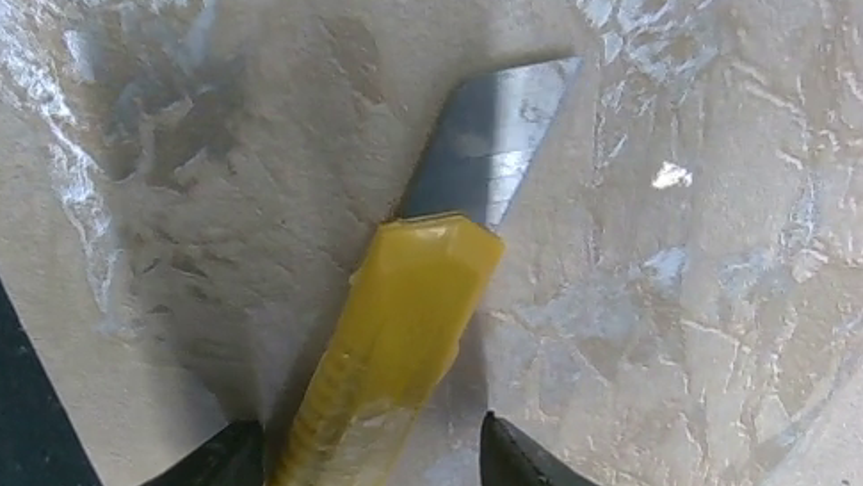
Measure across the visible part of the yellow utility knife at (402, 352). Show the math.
True size ≈ 2.3 cm
Opposite edges: (338, 324), (445, 372)
Apparent size = √((445 − 338)² + (372 − 324)²) = 117 px
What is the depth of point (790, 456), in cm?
17.6
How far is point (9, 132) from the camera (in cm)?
10.9
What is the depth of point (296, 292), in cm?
13.2
